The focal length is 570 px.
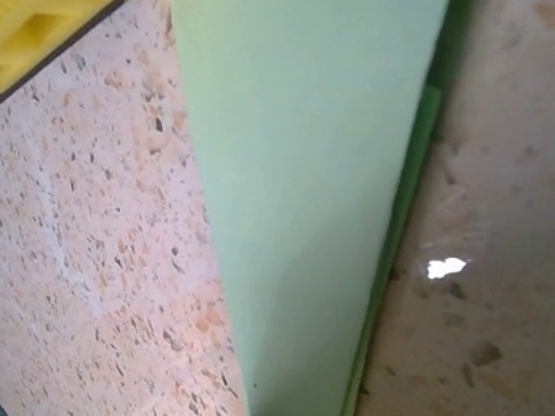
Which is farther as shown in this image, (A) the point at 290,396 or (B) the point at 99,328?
(B) the point at 99,328

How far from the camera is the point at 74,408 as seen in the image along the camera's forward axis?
0.187m

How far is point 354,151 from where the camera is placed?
0.062 m

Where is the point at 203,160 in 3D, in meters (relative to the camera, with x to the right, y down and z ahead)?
(-0.011, -0.007, 0.083)

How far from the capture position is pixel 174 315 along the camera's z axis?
106 millimetres

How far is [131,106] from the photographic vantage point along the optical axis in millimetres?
96

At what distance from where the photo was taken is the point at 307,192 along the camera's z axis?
2.72 inches

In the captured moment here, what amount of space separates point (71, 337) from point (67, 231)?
0.043 metres

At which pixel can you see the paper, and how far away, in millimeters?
[309,123], 66 millimeters

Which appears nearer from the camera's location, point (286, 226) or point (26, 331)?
point (286, 226)

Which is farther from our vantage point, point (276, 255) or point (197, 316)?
point (197, 316)

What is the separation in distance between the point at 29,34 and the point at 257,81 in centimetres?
3.0

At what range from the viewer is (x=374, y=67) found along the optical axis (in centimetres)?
5.7

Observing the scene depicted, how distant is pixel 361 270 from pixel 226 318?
3.3 cm

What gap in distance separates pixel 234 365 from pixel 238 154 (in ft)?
0.125

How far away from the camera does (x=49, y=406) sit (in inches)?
8.57

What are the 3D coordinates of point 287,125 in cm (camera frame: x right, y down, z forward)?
(0.1, -1.0, 6.9)

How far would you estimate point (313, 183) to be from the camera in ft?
0.223
